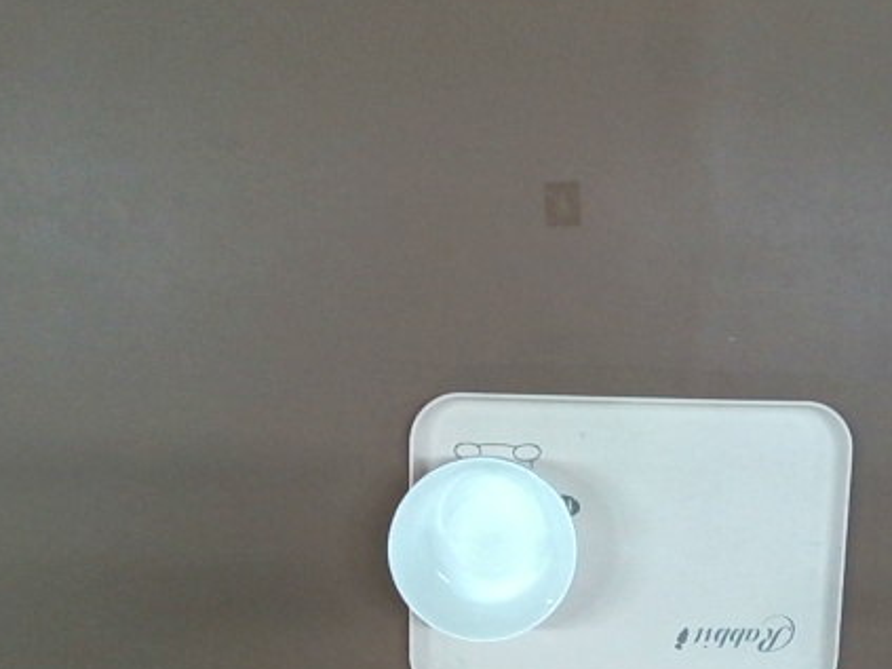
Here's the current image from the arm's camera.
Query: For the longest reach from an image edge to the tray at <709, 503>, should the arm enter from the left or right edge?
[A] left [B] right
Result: A
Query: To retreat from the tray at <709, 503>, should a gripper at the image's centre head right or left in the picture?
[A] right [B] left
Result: B
